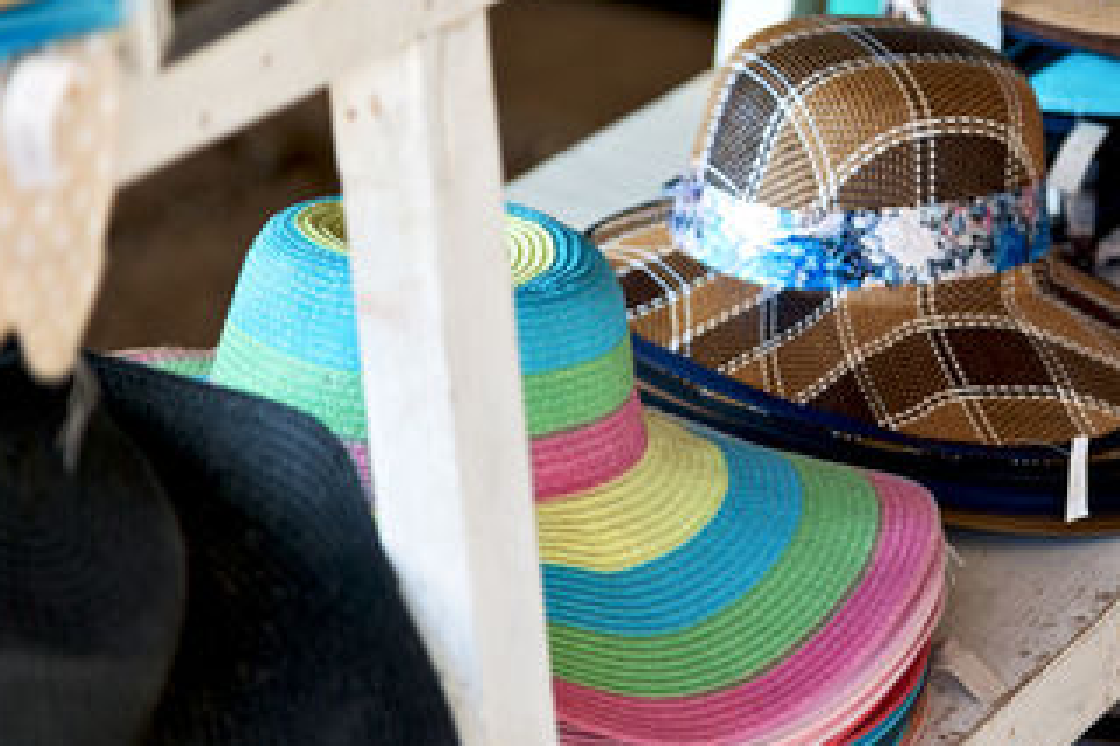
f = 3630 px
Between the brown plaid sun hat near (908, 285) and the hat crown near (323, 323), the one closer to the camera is the hat crown.
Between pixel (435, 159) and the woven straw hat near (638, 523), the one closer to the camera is pixel (435, 159).
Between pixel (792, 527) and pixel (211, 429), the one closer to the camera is pixel (211, 429).
